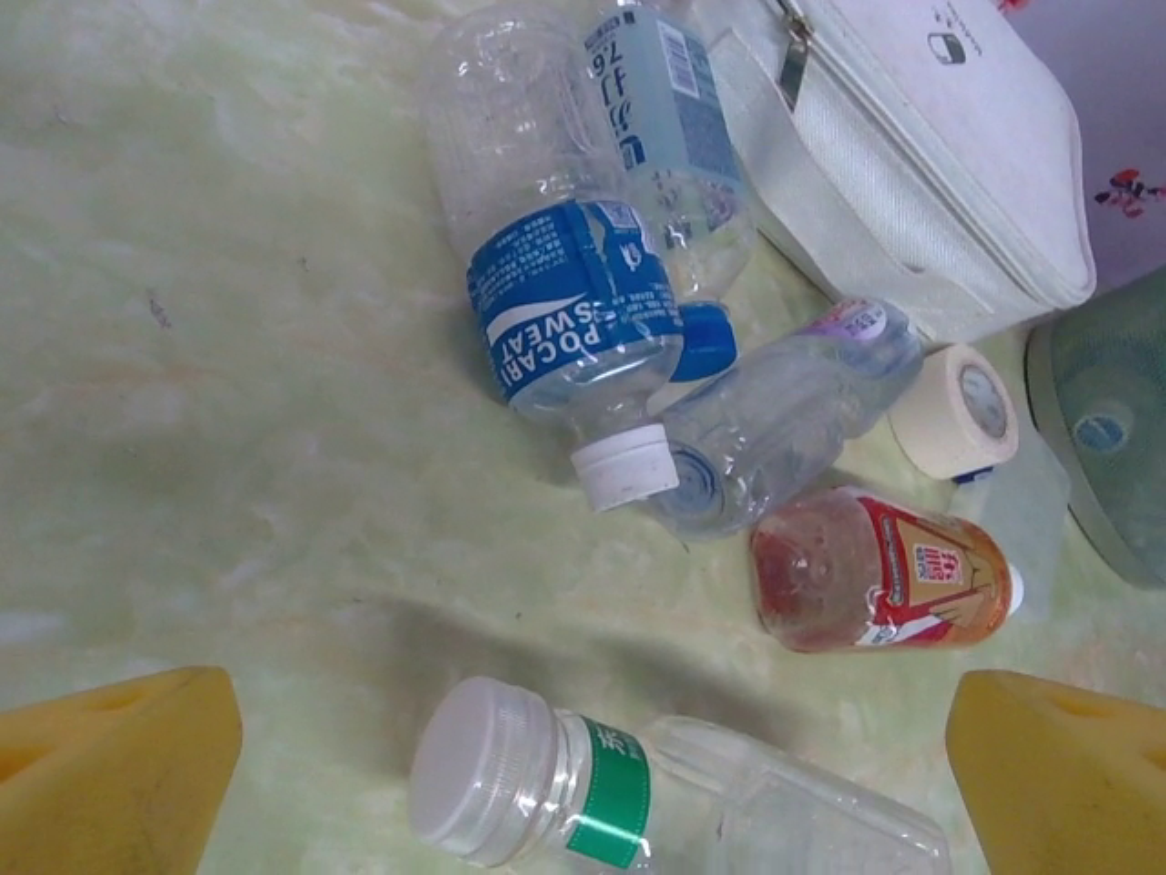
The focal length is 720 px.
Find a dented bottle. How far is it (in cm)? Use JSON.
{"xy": [784, 411], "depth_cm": 25.0}
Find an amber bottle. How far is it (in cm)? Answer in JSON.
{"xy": [875, 573], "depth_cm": 24.5}
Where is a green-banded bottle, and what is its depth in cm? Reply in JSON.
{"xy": [627, 812], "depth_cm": 17.0}
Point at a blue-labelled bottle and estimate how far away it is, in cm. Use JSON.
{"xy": [572, 319], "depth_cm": 20.6}
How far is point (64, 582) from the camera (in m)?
0.164
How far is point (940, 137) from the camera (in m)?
0.305
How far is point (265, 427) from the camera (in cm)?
20.1
